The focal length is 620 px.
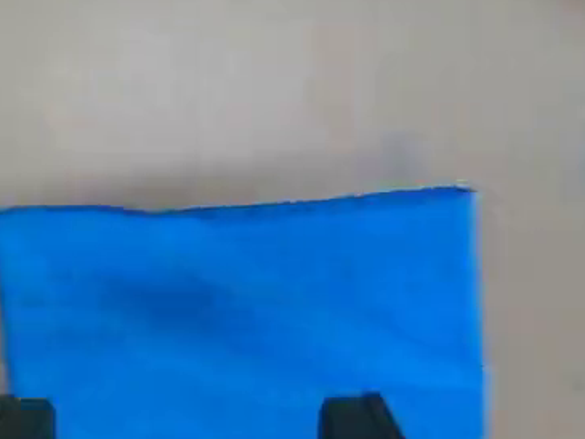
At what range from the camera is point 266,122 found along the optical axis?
0.472 metres

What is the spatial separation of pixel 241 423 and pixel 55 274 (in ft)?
0.620

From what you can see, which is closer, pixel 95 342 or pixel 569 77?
pixel 95 342

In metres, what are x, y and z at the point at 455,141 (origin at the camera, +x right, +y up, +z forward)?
(0.127, 0.061, 0.502)

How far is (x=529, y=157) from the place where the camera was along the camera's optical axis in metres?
0.516

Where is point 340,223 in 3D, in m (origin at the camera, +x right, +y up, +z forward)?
(0.036, -0.003, 0.487)

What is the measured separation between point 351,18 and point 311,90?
61 millimetres

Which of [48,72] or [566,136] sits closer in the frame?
[48,72]

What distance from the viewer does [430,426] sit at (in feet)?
1.737

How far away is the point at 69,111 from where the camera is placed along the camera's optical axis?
0.444 metres

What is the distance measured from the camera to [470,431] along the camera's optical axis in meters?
0.537

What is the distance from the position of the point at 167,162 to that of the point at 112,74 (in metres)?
0.076

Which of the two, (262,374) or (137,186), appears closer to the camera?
(137,186)

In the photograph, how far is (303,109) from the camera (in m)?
0.476

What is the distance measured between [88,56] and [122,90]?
1.34 inches

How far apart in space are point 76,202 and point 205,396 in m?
0.183

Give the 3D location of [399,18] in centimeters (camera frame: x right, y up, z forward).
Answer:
(8.0, 15.3, 47.8)

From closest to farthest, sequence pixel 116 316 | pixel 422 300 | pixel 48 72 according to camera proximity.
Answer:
pixel 48 72 < pixel 116 316 < pixel 422 300

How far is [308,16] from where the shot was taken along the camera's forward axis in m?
0.465

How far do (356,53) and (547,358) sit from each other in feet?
0.994

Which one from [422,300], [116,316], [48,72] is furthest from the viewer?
[422,300]

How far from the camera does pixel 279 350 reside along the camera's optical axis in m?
0.493

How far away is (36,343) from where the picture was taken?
1.511ft
